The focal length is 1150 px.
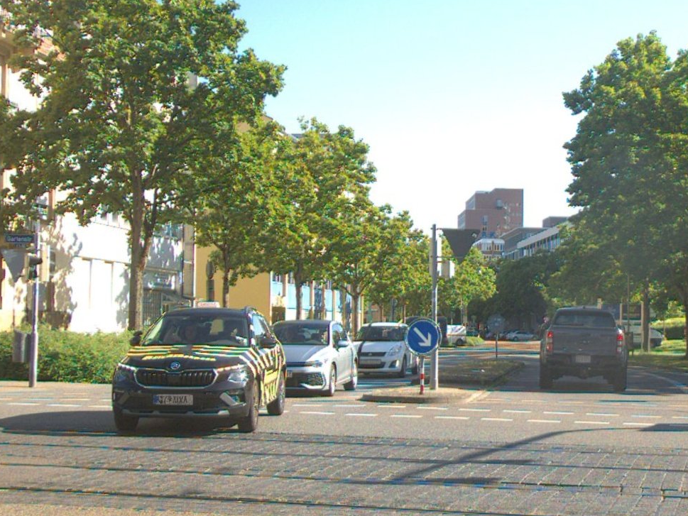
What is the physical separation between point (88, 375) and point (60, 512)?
21.3 metres

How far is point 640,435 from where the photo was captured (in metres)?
14.3

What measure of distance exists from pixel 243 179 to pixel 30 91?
7.47 m

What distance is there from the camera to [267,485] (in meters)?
9.59

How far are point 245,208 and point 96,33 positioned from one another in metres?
14.6

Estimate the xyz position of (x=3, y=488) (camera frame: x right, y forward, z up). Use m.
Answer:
(-2.76, 9.59, -1.79)

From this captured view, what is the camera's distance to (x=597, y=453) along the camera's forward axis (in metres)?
12.1

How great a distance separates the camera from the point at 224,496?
9.15 meters

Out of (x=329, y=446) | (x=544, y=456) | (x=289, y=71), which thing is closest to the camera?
(x=544, y=456)

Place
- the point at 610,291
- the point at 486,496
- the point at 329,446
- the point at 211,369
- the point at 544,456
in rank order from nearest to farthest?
the point at 486,496 < the point at 544,456 < the point at 329,446 < the point at 211,369 < the point at 610,291

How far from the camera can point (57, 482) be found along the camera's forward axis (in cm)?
977

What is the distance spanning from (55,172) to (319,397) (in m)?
14.5

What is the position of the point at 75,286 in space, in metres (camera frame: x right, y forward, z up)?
(-11.03, 48.70, -1.15)

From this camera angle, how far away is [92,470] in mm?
10705

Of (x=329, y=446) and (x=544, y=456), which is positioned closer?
(x=544, y=456)

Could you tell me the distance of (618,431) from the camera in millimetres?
15005

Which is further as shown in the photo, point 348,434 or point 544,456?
point 348,434

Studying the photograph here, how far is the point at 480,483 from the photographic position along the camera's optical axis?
9817mm

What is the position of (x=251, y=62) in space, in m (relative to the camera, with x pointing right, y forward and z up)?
(-2.80, 35.94, 5.72)

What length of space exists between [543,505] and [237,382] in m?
6.40

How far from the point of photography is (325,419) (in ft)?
54.4

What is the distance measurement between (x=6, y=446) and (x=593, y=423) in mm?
8060

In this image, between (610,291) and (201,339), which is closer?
(201,339)
